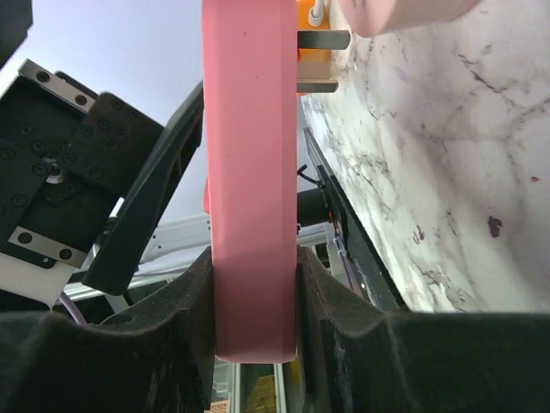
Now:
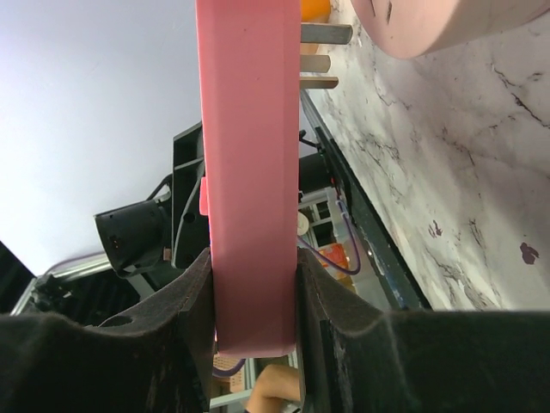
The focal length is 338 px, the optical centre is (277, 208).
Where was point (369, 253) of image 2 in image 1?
[363, 286]
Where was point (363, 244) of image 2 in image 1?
[357, 278]
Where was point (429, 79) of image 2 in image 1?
[409, 82]
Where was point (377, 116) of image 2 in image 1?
[369, 134]
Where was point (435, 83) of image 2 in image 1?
[414, 83]
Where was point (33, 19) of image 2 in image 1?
[67, 51]
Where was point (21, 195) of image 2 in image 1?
hidden
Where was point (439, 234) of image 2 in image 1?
[422, 238]
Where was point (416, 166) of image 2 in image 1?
[401, 173]
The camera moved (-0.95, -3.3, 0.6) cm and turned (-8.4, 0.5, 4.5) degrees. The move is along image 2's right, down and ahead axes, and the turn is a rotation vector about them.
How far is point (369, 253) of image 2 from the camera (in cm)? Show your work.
Match in image 1: (363, 286)
Lens distortion: small
Without the rotation = (363, 286) rotated by (8.4, -0.5, -4.5) degrees = (362, 228)
Shift in y = 228 - 253 = -25 px
Pixels from centre = 228 - 208 = 20 px
Depth = (focal length · move down - pixels from centre · move ahead) / shift = (338 · (-3.3) - 20 · 0.6) / (-25) = (-1115.4 - 12) / (-25) = -1127.4 / (-25) = 45.1 cm
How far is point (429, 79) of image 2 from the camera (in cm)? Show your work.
Match in image 1: (409, 82)
Lens distortion: small
Without the rotation = (409, 82) rotated by (8.4, -0.5, -4.5) degrees = (402, 12)
Shift in y = 12 - 79 = -67 px
Pixels from centre = 12 - 208 = -196 px
Depth = (focal length · move down - pixels from centre · move ahead) / shift = (338 · (-3.3) - (-196) · 0.6) / (-67) = (-1115.4 - (-117.6)) / (-67) = -997.8 / (-67) = 14.9 cm
